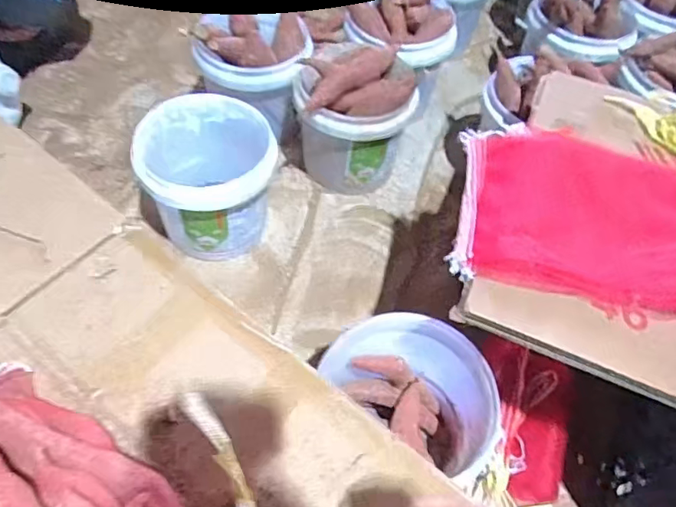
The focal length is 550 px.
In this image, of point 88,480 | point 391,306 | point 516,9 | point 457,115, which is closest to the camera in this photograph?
point 88,480

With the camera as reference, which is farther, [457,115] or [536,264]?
[457,115]

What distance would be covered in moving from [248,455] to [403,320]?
0.29 m

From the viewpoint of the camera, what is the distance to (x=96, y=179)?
1.03 meters

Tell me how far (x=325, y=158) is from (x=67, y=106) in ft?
1.90

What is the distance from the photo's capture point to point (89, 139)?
1101 mm

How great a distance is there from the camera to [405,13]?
3.439 ft

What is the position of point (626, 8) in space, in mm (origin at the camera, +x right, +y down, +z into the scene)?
(605, -514, 1160)

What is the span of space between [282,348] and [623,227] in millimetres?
405

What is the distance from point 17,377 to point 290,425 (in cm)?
23.9

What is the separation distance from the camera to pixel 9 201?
587mm

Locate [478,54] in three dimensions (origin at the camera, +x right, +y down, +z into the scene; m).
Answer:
(0.346, -0.490, 1.361)

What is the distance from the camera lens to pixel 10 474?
14.51 inches

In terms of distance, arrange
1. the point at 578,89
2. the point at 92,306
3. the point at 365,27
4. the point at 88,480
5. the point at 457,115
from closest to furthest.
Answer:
the point at 88,480
the point at 92,306
the point at 578,89
the point at 365,27
the point at 457,115

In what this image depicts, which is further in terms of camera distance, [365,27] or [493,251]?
[365,27]

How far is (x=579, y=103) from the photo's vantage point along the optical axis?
78.3 centimetres

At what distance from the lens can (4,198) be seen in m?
0.59

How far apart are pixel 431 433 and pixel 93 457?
1.645 ft

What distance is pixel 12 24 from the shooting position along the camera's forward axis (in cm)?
115.1

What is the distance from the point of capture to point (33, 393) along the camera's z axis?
1.564 ft

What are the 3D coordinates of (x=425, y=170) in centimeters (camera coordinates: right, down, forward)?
(17.7, -16.8, 111.6)

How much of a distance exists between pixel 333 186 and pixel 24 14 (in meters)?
0.75

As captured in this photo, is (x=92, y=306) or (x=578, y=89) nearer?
(x=92, y=306)
